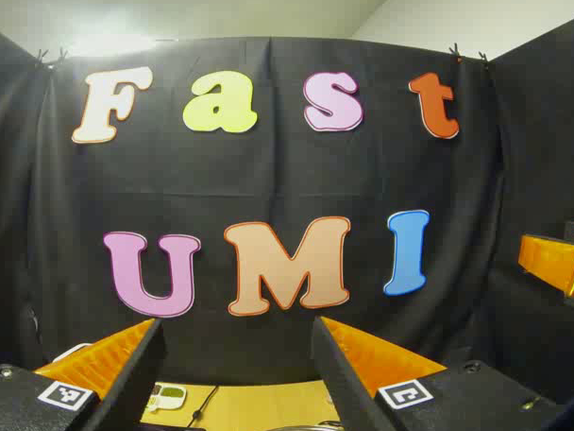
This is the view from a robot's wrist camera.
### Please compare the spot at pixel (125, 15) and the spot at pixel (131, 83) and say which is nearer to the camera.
the spot at pixel (131, 83)

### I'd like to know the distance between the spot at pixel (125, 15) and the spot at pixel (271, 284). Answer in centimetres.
roughly 251.3 cm

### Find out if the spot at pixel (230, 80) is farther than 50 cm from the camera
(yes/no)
yes

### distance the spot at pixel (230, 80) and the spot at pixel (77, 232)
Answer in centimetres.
roughly 72.1 cm

